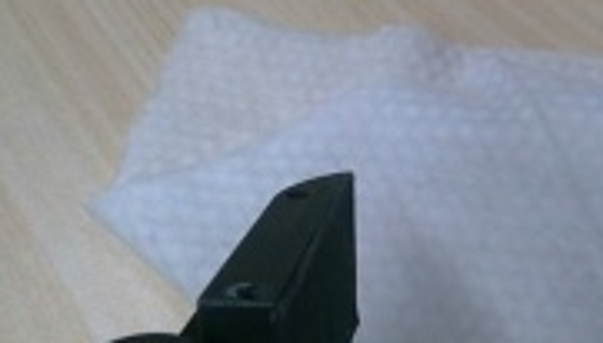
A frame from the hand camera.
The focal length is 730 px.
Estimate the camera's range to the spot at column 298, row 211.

Approx. 8.6 cm.

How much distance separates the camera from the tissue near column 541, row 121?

Approx. 12.7 cm.

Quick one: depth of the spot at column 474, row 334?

Approx. 11.5 cm.

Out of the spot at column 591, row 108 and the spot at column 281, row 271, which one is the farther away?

The spot at column 591, row 108.

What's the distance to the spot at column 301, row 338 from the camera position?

Approx. 7.3 cm.

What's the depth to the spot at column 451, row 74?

Approx. 13.7 cm.

